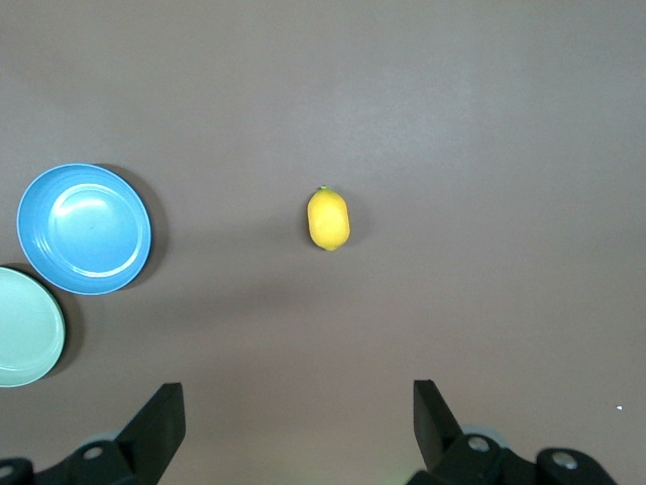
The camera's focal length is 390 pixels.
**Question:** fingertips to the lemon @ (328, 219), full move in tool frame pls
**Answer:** Right 1.9 centimetres, up 4.9 centimetres and forward 38.1 centimetres.

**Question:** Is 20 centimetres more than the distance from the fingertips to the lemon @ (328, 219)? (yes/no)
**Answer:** No.

